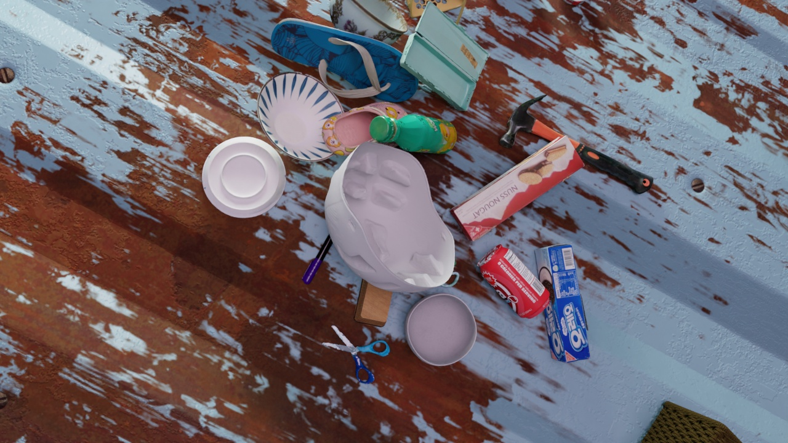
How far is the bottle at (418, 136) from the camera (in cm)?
103.9
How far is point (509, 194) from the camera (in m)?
1.092
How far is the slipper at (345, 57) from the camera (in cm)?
104.6
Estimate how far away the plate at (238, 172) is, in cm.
107.2
